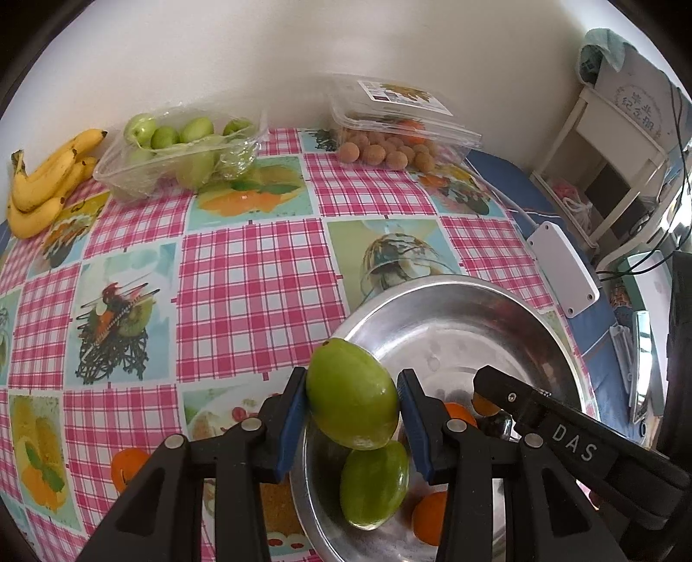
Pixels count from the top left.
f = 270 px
camera to the white box seen at [562, 268] distance pls
I need it in centimeters.
=> About 24.2cm.
Tell me how far into the scene the green mango seen at [351, 394] sits, measured from the camera. I need it in centimeters.
=> About 9.8cm.
Compute the norm of the vector from the steel bowl seen at [459, 294] to the white box seen at [562, 268]. I need it in centimeters.
=> About 18.6cm.
